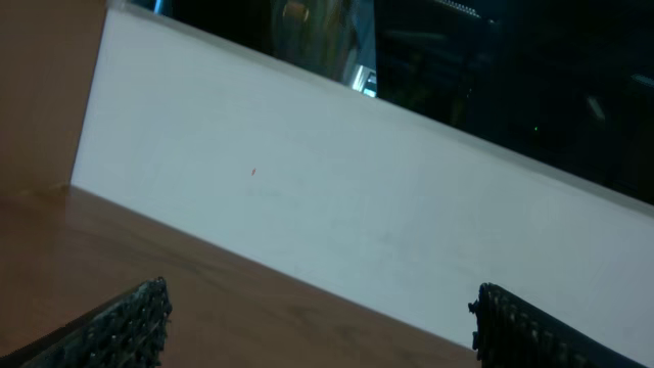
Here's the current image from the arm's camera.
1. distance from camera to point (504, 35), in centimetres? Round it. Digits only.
62
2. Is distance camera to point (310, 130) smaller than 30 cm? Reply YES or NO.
NO.
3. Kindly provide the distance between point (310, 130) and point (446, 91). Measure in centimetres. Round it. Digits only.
27
